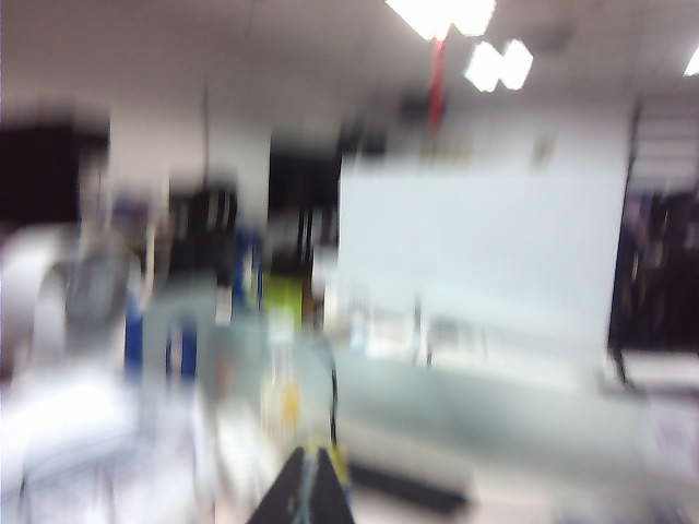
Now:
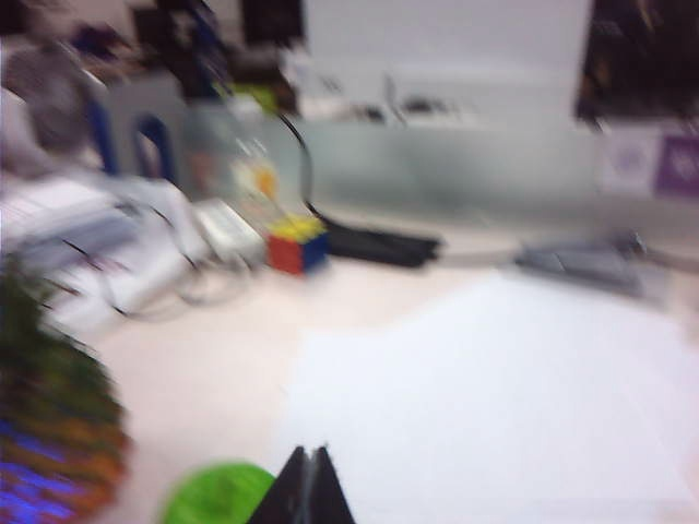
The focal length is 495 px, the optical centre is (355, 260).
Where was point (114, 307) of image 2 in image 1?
out of view
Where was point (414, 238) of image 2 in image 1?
[443, 491]
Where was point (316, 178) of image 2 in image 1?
[341, 403]
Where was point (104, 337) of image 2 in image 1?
out of view
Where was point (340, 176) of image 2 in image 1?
[367, 405]
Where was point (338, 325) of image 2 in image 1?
out of view
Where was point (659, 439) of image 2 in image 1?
out of view
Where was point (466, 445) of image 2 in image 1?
out of view
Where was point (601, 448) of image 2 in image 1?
out of view
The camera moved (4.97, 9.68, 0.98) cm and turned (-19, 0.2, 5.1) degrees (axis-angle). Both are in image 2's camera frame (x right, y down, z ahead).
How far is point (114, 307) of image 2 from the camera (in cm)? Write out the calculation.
Match in image 1: out of view, so can't triangulate
Estimated depth ≈ 57.1 cm
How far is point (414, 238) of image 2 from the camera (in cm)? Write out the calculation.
Match in image 1: (443, 491)
Lens distortion: small
With the camera's turn undone = (443, 491) rotated by (19, -0.2, -5.1) degrees = (445, 305)
Shift in y = 305 − 238 = 67 px
Pixels from centre = 305 − 260 = 45 px
Depth = (focal length × move down − pixels from centre × move ahead) ÷ shift = (495 × 9.68 − 45 × 0.98) ÷ 67 = (4791.6 − 44.1) ÷ 67 = 4747.5 ÷ 67 = 70.9 cm
